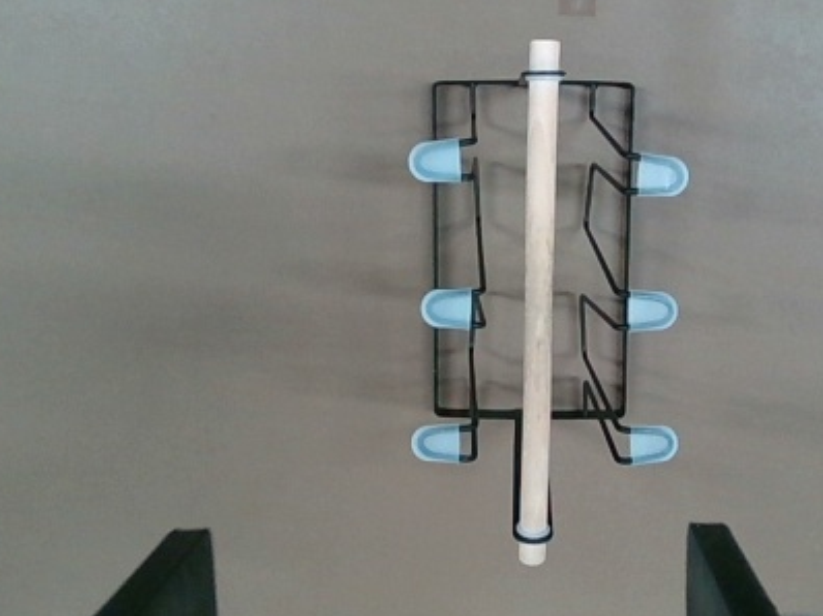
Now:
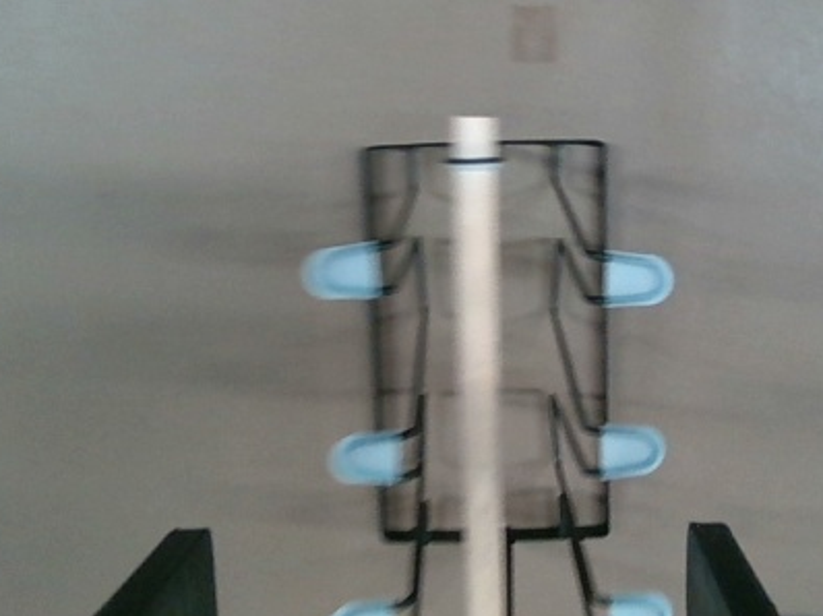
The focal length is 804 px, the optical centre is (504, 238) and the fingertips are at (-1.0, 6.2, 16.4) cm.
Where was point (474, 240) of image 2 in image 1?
[541, 133]
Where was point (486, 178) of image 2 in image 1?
[552, 87]
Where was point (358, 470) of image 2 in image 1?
[439, 318]
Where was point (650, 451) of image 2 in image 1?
[666, 311]
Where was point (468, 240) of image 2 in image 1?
[536, 133]
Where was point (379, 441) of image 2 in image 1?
[456, 295]
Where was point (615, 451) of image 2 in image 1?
[638, 310]
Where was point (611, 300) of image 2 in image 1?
[639, 192]
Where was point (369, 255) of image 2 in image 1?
[456, 147]
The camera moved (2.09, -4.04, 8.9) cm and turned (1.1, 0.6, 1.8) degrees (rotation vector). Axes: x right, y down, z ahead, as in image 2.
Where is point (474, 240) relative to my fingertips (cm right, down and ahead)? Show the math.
In image 1: (541, 133)
Lens distortion: small
Without the rotation = (541, 133) rotated by (-1.1, -0.6, -1.8) degrees = (529, 148)
Parallax in y = 148 − 240 = -92 px
Pixels from centre = 148 − 238 = -90 px
Depth = (focal length × move down − pixels from centre × move ahead) / parallax = (804 × (-4.04) − (-90) × 8.9) / (-92) = (-3248.16 − (-801)) / (-92) = -2447.16 / (-92) = 26.6 cm
Right of the camera = (x − centre x) × depth / focal length = (474 − 504) × 26.6 / 804 = -1.0 cm
Down from the camera = (y − centre y) × depth / focal length = (240 − 238) × 26.6 / 804 = 0.1 cm
From the fingertips = (right, down, depth) − fingertips = (-1.0, 0.1, 26.6) − (-1.0, 6.2, 16.4) = (0.0, -6.1, 10.2) cm
Would closing now pinch that exact spot? no
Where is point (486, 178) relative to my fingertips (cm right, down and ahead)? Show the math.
In image 1: (552, 87)
Lens distortion: small
Without the rotation = (552, 87) rotated by (-1.1, -0.6, -1.8) degrees = (539, 102)
Parallax in y = 102 − 178 = -76 px
Pixels from centre = 102 − 238 = -136 px
Depth = (focal length × move down − pixels from centre × move ahead) / parallax = (804 × (-4.04) − (-136) × 8.9) / (-76) = (-3248.16 − (-1210.4)) / (-76) = -2037.76 / (-76) = 26.8 cm
Right of the camera = (x − centre x) × depth / focal length = (486 − 504) × 26.8 / 804 = -0.6 cm
Down from the camera = (y − centre y) × depth / focal length = (178 − 238) × 26.8 / 804 = -2.0 cm
From the fingertips = (right, down, depth) − fingertips = (-0.6, -2.0, 26.8) − (-1.0, 6.2, 16.4) = (0.4, -8.2, 10.4) cm
Would closing now pinch that exact spot? no
